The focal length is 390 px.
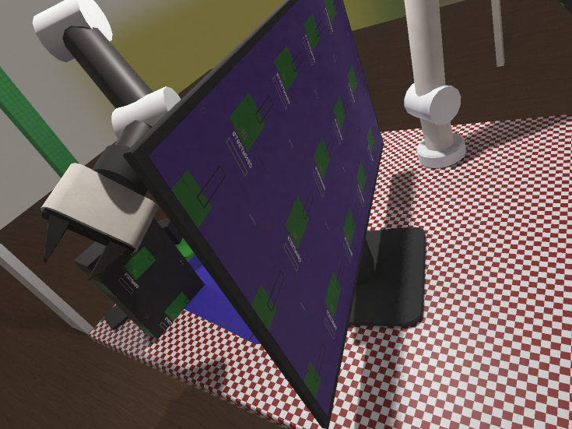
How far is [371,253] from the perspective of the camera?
73.9 cm

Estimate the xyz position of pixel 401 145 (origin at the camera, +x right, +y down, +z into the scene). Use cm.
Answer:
(30.0, -17.8, 100.3)

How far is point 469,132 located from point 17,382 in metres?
2.597

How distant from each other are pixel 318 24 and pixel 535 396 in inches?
22.28

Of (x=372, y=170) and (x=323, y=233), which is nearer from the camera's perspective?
(x=323, y=233)

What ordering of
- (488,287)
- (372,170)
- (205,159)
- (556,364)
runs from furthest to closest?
(372,170)
(488,287)
(556,364)
(205,159)

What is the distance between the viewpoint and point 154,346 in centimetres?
78.9

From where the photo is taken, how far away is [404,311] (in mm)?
615

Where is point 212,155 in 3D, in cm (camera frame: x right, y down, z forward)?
(-5.8, -4.7, 30.6)

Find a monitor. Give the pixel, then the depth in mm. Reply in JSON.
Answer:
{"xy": [288, 191], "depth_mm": 418}

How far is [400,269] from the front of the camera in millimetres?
682

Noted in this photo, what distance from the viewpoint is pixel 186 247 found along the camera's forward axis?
102.8cm

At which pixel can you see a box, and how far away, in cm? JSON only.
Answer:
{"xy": [146, 280], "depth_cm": 76.7}

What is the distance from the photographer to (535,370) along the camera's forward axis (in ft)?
1.607

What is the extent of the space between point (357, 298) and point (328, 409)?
0.809 feet

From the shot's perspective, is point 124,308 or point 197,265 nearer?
point 124,308

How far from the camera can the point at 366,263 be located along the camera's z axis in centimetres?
67.9

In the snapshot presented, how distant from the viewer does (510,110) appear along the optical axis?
2373 millimetres

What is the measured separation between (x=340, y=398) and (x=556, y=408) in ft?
0.860
